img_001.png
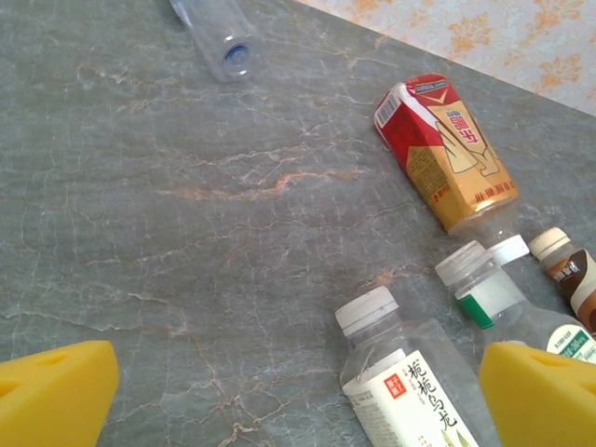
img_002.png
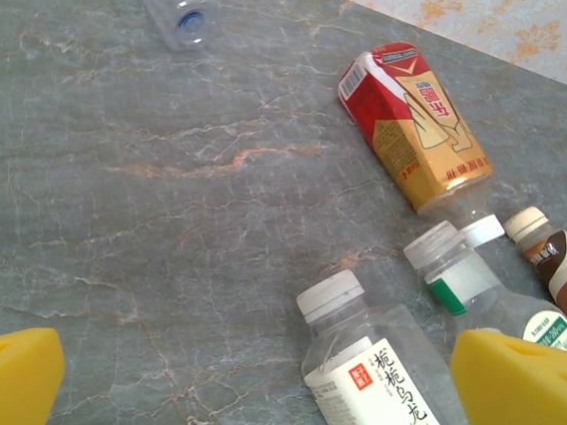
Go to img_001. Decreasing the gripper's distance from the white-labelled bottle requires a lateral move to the right.
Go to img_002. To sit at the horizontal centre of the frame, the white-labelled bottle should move left.
